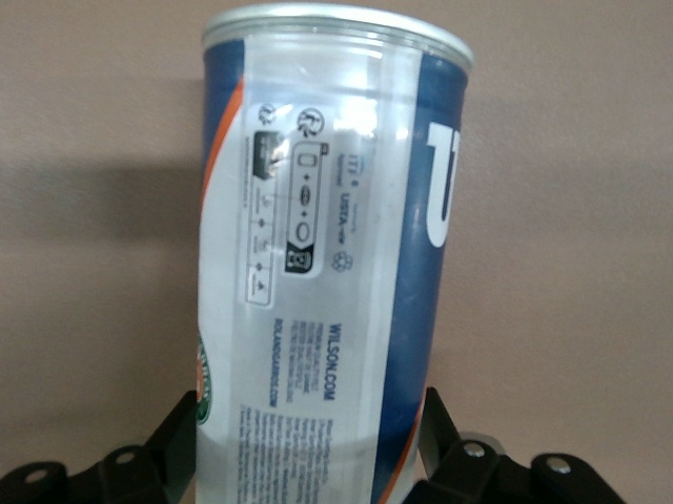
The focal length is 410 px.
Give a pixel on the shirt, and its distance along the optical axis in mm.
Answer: The camera can't see the shirt from here.
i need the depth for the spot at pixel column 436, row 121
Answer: 93 mm
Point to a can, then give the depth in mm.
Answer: column 327, row 263, 93 mm
